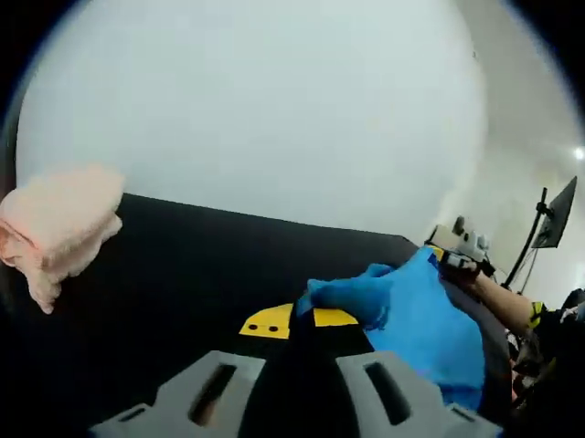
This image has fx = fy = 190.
Q1. Are the camera and pixel (273, 208) more than 30 cm apart? Format: JSON
A1. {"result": true}

Q2. From the camera's point of view, how much farther is pixel (380, 94) than pixel (139, 208)? (in centimetres) Format: JSON
A2. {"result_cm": 15.0}

Q3. Pixel (309, 194) is how far from the camera? (in centimetres) Format: JSON
A3. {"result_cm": 43.7}

Q4. Estimate the distance from the camera to pixel (223, 301). (in centimetres) Format: JSON
A4. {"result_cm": 17.0}

Q5. which one closer to camera, pixel (249, 121) or pixel (188, 71)? Format: JSON
A5. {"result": "pixel (188, 71)"}

